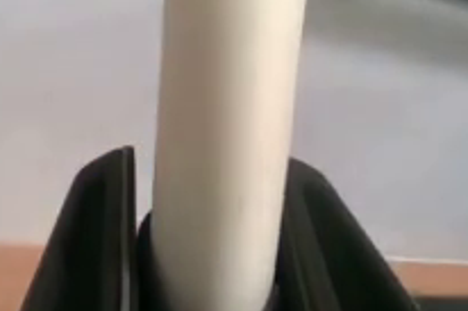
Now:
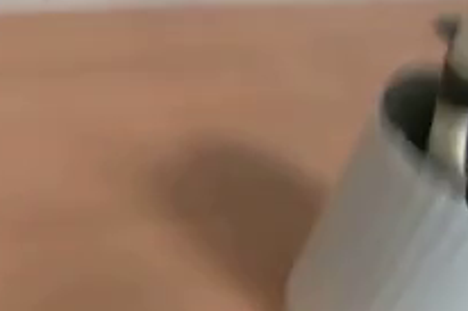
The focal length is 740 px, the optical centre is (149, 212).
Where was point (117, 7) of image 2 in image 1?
out of view
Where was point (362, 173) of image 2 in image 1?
out of view
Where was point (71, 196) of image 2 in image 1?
out of view
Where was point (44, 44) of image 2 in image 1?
out of view
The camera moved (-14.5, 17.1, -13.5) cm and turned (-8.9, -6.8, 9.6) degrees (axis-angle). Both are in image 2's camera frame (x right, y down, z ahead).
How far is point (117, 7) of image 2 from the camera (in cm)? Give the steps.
Same point in image 1: out of view, so can't triangulate
Depth ≈ 87.5 cm
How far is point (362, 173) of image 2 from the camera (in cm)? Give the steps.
Same point in image 1: out of view, so can't triangulate
Depth ≈ 46.0 cm
